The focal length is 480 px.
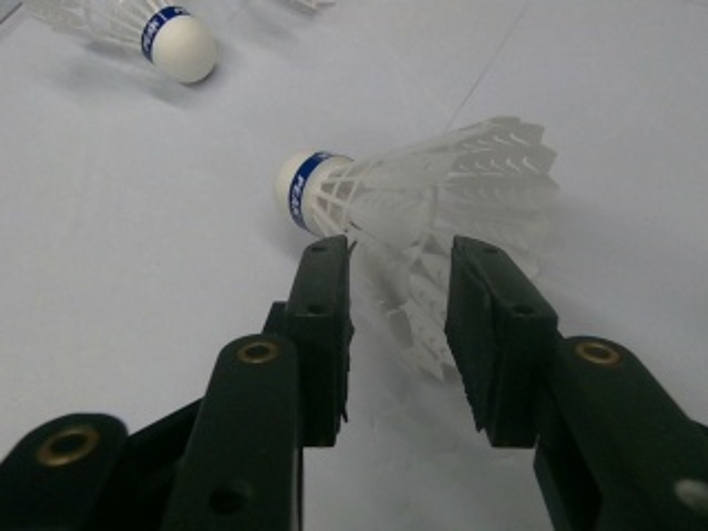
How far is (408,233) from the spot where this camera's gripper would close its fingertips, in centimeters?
1.4

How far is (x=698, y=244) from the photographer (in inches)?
5.35

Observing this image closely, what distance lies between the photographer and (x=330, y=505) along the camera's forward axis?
0.419 ft

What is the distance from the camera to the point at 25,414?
15.7cm

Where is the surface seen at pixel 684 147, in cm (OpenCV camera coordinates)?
(10.5, -3.7, 14.9)

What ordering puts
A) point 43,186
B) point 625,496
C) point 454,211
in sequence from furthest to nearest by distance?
point 43,186, point 454,211, point 625,496

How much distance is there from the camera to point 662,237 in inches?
5.46

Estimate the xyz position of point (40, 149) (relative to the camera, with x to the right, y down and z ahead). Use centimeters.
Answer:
(-13.5, -5.0, 20.9)

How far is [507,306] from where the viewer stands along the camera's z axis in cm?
7.4

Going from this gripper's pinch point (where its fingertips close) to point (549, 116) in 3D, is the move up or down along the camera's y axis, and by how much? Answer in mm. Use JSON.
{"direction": "up", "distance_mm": 58}

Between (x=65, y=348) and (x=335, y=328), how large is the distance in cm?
13.2

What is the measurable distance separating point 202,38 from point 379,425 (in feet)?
0.532

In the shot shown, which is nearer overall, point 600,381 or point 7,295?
point 600,381

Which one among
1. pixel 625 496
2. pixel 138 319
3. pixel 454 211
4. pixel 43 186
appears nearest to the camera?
pixel 625 496

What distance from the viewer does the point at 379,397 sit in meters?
0.137

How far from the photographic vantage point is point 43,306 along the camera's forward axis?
17.4 cm

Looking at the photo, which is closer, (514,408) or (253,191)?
(514,408)

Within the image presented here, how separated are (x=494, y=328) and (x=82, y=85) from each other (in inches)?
8.88

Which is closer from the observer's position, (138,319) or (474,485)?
(474,485)

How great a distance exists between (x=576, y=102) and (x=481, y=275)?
11.2 cm

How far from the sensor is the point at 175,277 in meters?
0.167

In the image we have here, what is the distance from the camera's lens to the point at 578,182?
0.497ft

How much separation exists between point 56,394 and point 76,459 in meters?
0.123

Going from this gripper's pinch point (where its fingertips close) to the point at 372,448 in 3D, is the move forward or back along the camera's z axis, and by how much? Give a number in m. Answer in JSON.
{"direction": "forward", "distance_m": 0.019}

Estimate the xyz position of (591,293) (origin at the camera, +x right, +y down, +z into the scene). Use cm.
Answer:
(6.8, 0.8, 13.7)

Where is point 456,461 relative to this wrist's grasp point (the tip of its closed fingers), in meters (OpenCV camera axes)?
(0.016, 0.045, 0.014)
